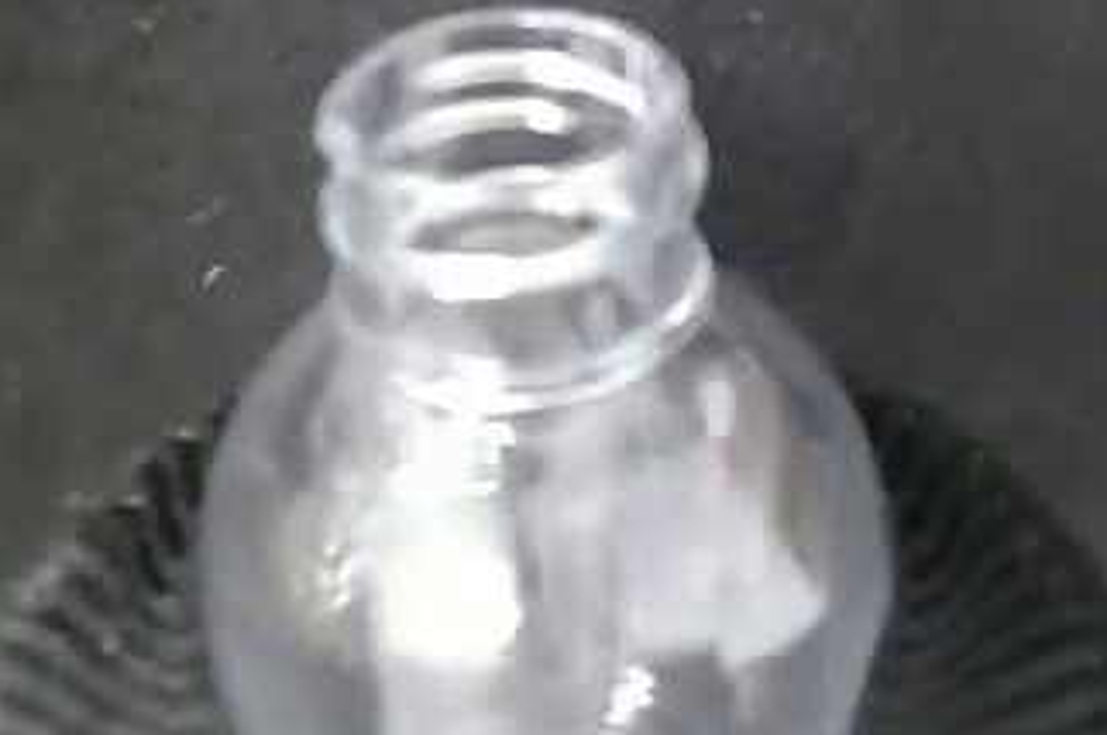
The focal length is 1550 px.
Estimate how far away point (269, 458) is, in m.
0.11
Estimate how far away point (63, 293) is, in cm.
13.5
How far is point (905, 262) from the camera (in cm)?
13.0
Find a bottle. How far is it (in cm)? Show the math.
Location: (551, 568)
Edges: (204, 525), (881, 525)
Size in the image = 881 - 204 = 677 px
Actual size ≈ 4.8 cm
Distance = focal length · actual size / size in the image = 1550 · 4.8 / 677 = 11.0 cm
